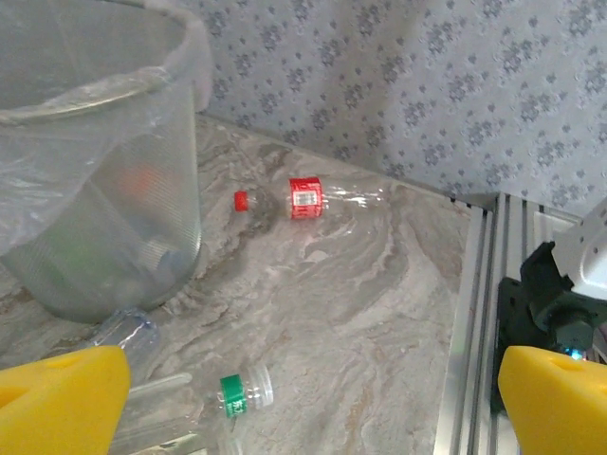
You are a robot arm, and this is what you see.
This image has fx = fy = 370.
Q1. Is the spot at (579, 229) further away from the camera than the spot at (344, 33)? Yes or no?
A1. No

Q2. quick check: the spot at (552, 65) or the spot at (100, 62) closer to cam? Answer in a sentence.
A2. The nearer one is the spot at (100, 62).

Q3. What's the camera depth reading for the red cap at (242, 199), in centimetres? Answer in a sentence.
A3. Its depth is about 54.1 cm.

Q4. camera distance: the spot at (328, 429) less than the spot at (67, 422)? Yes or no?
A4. No

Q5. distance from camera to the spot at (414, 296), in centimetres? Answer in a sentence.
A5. It's about 50.2 cm away.

